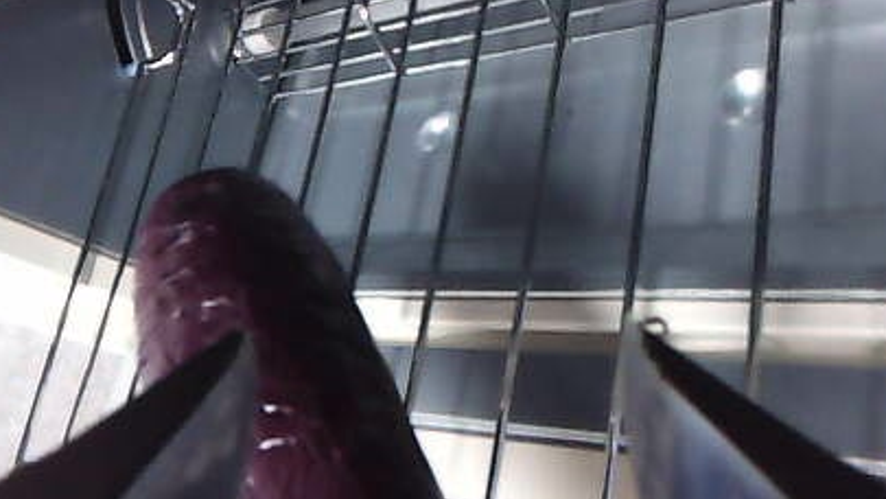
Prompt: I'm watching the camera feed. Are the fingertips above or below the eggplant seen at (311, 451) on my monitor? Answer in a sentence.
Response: The fingertips appear above the eggplant seen at (311, 451) in the photo.

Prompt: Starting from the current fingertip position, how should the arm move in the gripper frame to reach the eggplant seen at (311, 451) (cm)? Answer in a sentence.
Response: It needs 2.1 centimetres left, 2.8 centimetres down and 1.5 centimetres forward.

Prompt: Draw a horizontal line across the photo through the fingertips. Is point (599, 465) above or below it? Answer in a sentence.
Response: Point (599, 465) appears below the fingertips in the photo.

